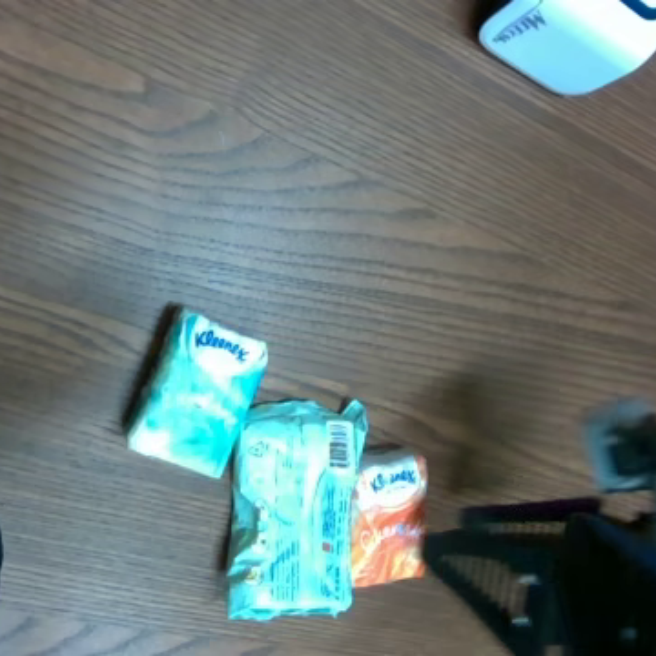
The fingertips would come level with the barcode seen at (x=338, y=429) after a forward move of 201 mm.
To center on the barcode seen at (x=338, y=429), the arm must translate right.
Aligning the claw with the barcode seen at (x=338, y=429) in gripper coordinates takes 38 mm right and 123 mm down.
